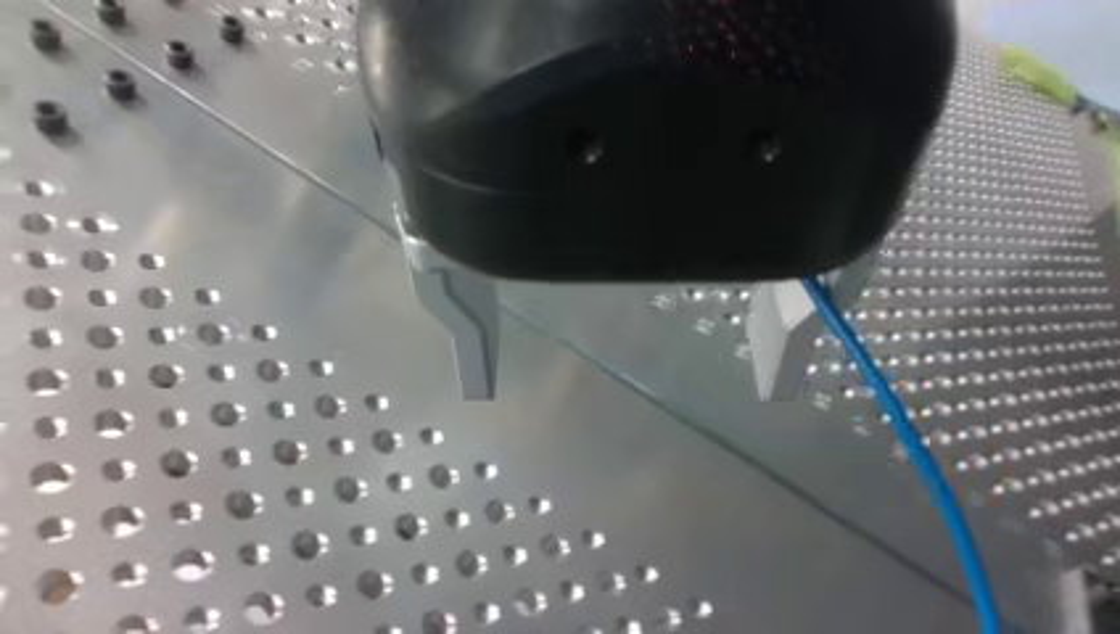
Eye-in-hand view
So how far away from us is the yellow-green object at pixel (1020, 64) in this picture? From where the picture was taken, the yellow-green object at pixel (1020, 64) is about 0.79 m away.
